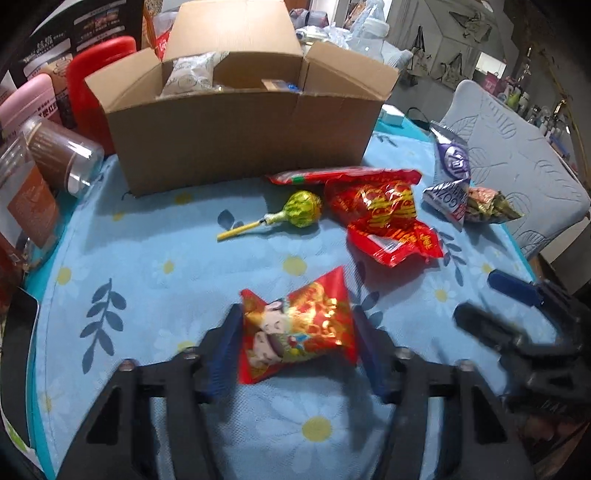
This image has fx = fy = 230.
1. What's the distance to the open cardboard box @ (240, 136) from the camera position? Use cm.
15.3
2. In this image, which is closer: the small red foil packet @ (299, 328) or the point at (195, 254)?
small red foil packet @ (299, 328)
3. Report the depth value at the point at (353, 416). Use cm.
9.8
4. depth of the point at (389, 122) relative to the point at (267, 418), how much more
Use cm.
26.5
